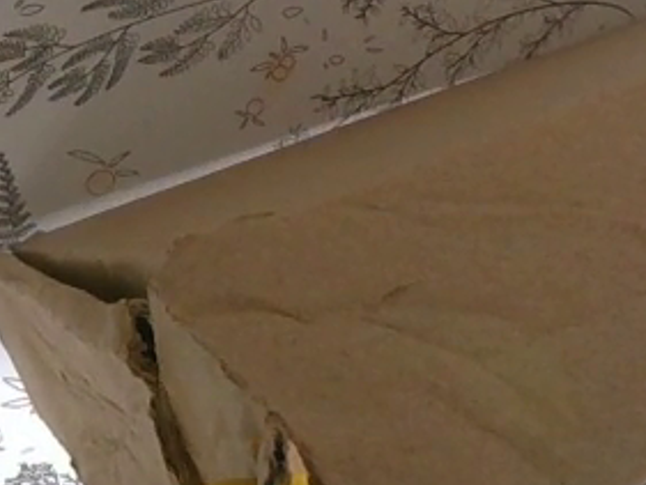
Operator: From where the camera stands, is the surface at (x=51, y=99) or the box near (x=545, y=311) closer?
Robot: The box near (x=545, y=311)
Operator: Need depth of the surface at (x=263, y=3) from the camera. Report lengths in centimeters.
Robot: Approx. 25.8 cm
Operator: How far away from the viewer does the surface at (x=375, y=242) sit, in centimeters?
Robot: Approx. 9.9 cm
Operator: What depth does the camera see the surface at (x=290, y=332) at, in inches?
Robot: Approx. 3.5 in
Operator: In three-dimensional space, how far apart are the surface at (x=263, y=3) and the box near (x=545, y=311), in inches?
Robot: Approx. 7.4 in
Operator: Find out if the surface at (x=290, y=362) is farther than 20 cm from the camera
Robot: No
